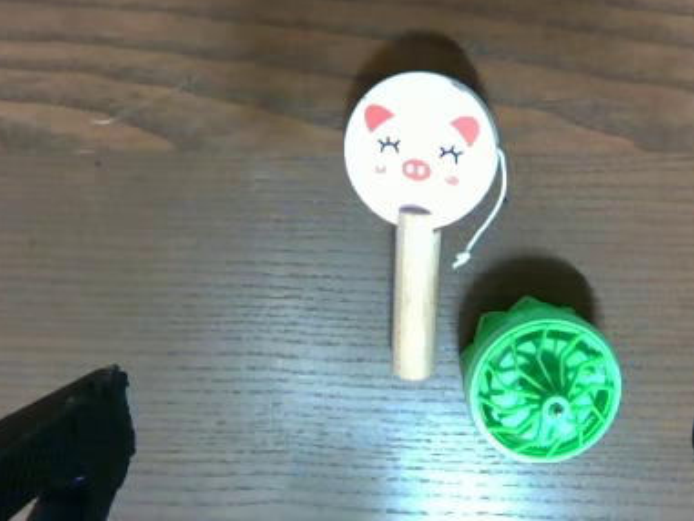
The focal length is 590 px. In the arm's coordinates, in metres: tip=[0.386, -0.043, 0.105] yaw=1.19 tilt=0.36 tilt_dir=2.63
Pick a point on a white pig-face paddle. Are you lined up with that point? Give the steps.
White pig-face paddle: pixel (423, 155)
Where the gripper would land: (387, 256)
Error right in the image ≈ 0.011 m
Error up in the image ≈ 0.037 m
Image right, in the arm's axes = (cos(yaw), sin(yaw)) = (cos(1.19), sin(1.19)) = (0.372, 0.928)
Image up, in the arm's axes = (-sin(yaw), cos(yaw)) = (-0.928, 0.372)
Move = error right * image right + error up * image up = 0.011 * (0.372, 0.928) + 0.037 * (-0.928, 0.372) = (-0.030, 0.024) m
New position = tip + move = (0.386, -0.043) + (-0.030, 0.024) = (0.356, -0.019) m
Distance to move = sqrt((-0.030)^2 + 0.024^2) = 0.038 m
Lined up (within 0.02 m)? 0.038 >= 0.02, so no
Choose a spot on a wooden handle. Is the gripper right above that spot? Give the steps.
Wooden handle: pixel (419, 237)
Where the gripper would land: (387, 256)
Error right in the image ≈ 0.010 m
Error up in the image ≈ 0.009 m
Image right, in the arm's axes = (cos(yaw), sin(yaw)) = (cos(1.19), sin(1.19)) = (0.372, 0.928)
Image up, in the arm's axes = (-sin(yaw), cos(yaw)) = (-0.928, 0.372)
Move = error right * image right + error up * image up = 0.010 * (0.372, 0.928) + 0.009 * (-0.928, 0.372) = (-0.005, 0.013) m
New position = tip + move = (0.386, -0.043) + (-0.005, 0.013) = (0.381, -0.030) m
Distance to move = sqrt((-0.005)^2 + 0.013^2) = 0.014 m
Lined up (within 0.02 m)? 0.014 < 0.02, so yes
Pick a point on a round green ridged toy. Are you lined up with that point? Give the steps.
Round green ridged toy: pixel (540, 367)
Where the gripper would land: (387, 256)
Error right in the image ≈ 0.049 m
Error up in the image ≈ -0.031 m
Image right, in the arm's axes = (cos(yaw), sin(yaw)) = (cos(1.19), sin(1.19)) = (0.372, 0.928)
Image up, in the arm's axes = (-sin(yaw), cos(yaw)) = (-0.928, 0.372)
Move = error right * image right + error up * image up = 0.049 * (0.372, 0.928) + (-0.031) * (-0.928, 0.372) = (0.047, 0.034) m
New position = tip + move = (0.386, -0.043) + (0.047, 0.034) = (0.433, -0.009) m
Distance to move = sqrt(0.047^2 + 0.034^2) = 0.058 m
Lined up (within 0.02 m)? 0.058 >= 0.02, so no
